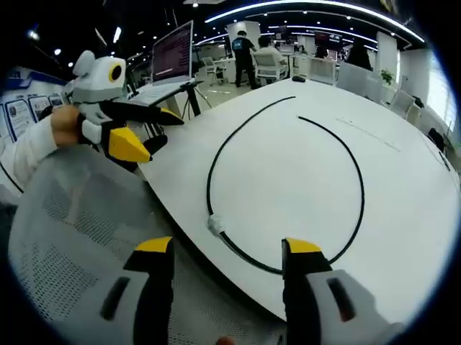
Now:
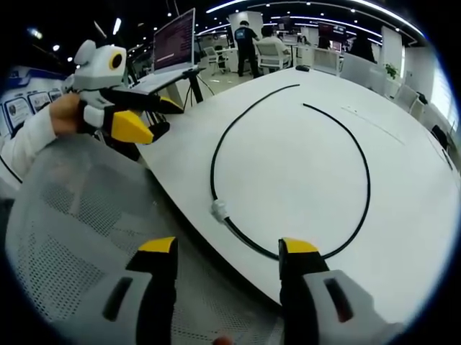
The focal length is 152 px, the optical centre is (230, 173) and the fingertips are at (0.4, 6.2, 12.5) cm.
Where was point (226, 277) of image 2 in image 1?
[222, 289]
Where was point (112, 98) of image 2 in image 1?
[110, 113]
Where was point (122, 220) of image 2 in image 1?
[119, 230]
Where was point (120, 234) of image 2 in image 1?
[118, 244]
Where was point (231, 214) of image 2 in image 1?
[226, 228]
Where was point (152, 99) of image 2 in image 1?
[152, 111]
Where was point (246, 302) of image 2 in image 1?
[243, 313]
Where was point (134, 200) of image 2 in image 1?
[132, 211]
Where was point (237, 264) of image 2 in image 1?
[232, 278]
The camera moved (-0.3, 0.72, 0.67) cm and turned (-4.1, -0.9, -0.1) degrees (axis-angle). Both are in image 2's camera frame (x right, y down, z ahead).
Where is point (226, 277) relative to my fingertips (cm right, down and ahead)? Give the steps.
In image 1: (222, 289)
Lens distortion: too large to triangulate
Estimated depth ≈ 17.4 cm
Right of the camera ≈ -0.5 cm
Down from the camera ≈ 14.4 cm
From the fingertips = (right, down, depth) - fingertips = (-0.5, 14.4, 17.4) - (0.4, 6.2, 12.5) = (-0.9, 8.2, 4.9) cm
Would closing now pinch that exact spot? no
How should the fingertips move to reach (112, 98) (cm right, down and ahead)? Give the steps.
In image 1: (110, 113)
Lens distortion: too large to triangulate
Estimated depth ≈ 15.7 cm
Right of the camera ≈ -18.0 cm
Down from the camera ≈ -11.4 cm
From the fingertips = (right, down, depth) - fingertips = (-18.0, -11.4, 15.7) - (0.4, 6.2, 12.5) = (-18.4, -17.6, 3.2) cm
Would closing now pinch that exact spot? no
